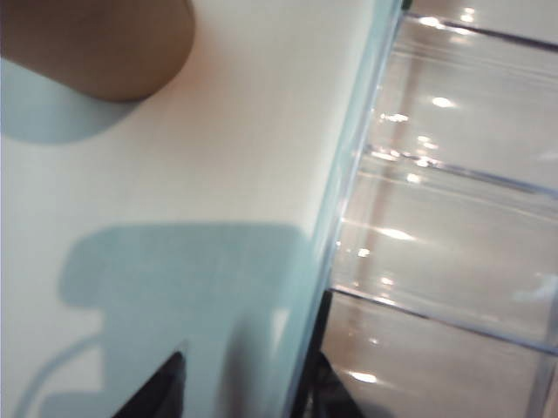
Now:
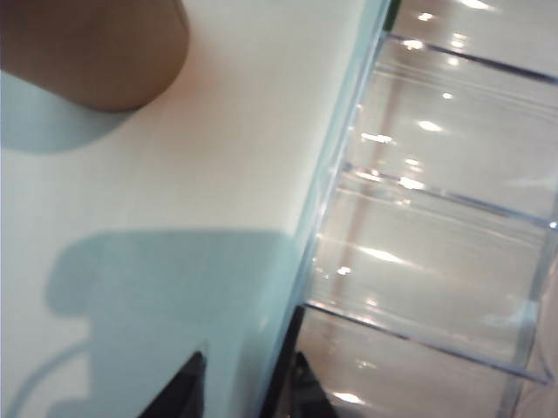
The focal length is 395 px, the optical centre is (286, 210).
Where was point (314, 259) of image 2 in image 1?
[338, 243]
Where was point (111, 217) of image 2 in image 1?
[125, 208]
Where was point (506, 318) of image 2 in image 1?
[534, 296]
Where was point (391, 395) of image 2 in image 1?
[422, 379]
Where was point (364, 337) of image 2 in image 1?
[392, 321]
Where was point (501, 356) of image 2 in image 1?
[531, 335]
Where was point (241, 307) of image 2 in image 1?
[264, 296]
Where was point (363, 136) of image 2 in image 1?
[382, 117]
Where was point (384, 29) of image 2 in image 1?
[403, 8]
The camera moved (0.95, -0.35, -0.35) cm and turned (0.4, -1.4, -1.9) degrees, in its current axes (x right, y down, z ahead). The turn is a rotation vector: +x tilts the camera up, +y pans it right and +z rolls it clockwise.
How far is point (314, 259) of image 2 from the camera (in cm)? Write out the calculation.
In image 1: (338, 243)
Lens distortion: small
Without the rotation = (338, 243) rotated by (-0.4, 1.4, 1.9) degrees = (347, 248)
Parallax in x = 347 − 314 = 33 px
Pixels from centre = 347 − 286 = 61 px
Depth = (focal length × move right − pixels from centre × move ahead) ÷ parallax = (395 × 0.95 − 61 × (-0.35)) ÷ 33 = (375.25 − (-21.35)) ÷ 33 = 396.6 ÷ 33 = 12.0 cm
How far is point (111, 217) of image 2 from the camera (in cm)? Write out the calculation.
In image 1: (125, 208)
Lens distortion: small
Without the rotation = (125, 208) rotated by (-0.4, 1.4, 1.9) degrees = (136, 206)
Parallax in x = 136 − 111 = 25 px
Pixels from centre = 136 − 286 = -150 px
Depth = (focal length × move right − pixels from centre × move ahead) ÷ parallax = (395 × 0.95 − (-150) × (-0.35)) ÷ 25 = (375.25 − 52.5) ÷ 25 = 322.75 ÷ 25 = 12.9 cm
